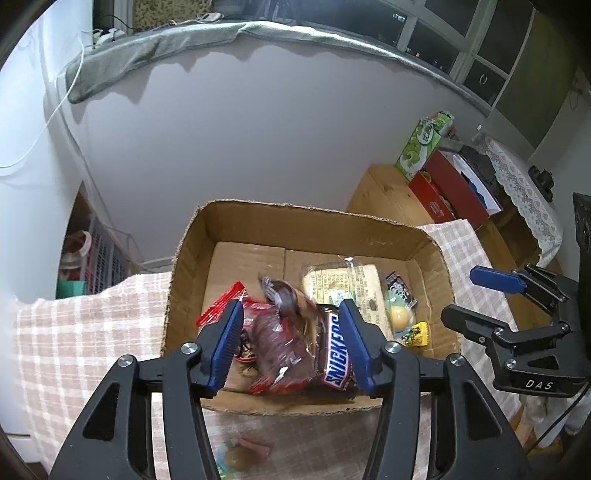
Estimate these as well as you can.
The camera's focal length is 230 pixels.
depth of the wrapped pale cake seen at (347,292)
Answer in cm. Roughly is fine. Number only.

20

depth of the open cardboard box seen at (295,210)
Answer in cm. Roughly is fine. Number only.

21

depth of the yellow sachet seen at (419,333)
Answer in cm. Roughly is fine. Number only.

21

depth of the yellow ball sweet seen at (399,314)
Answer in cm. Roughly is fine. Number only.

21

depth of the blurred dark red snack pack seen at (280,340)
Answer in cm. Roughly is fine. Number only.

15

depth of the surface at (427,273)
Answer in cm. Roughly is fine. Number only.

24

